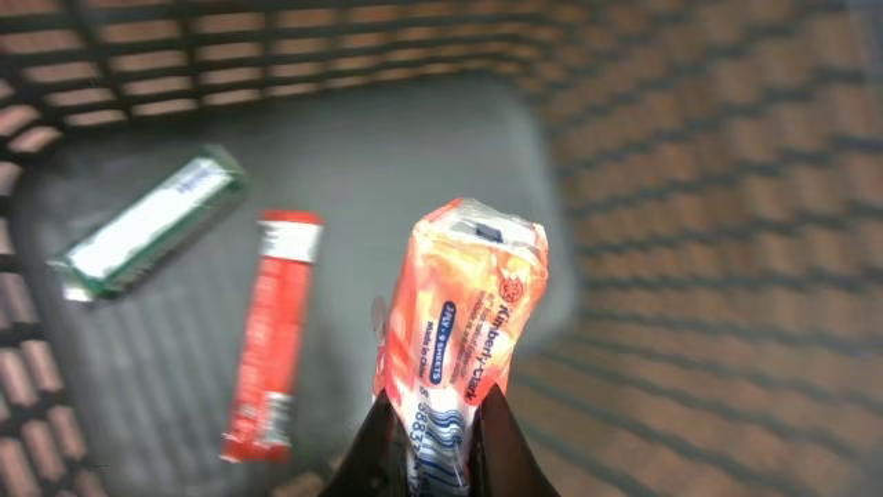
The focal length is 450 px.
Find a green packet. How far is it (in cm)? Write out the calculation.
Pixel: (100, 267)
Edge pixels: (133, 204), (168, 252)
Span in the image = sqrt((168 - 133)**2 + (252 - 204)**2) = 59 px
Physical span ~ 3.0 cm
Depth = focal length * physical span / span in the image = 450 * 3.0 / 59 = 22.9 cm
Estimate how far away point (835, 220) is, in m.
0.24
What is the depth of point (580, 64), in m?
0.33
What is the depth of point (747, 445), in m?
0.25
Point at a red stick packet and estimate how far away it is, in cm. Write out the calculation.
Pixel: (255, 436)
Edge pixels: (255, 459), (291, 212)
Span in the image = sqrt((291 - 255)**2 + (459 - 212)**2) = 250 px
Physical span ~ 15.4 cm
Depth = focal length * physical span / span in the image = 450 * 15.4 / 250 = 27.7 cm
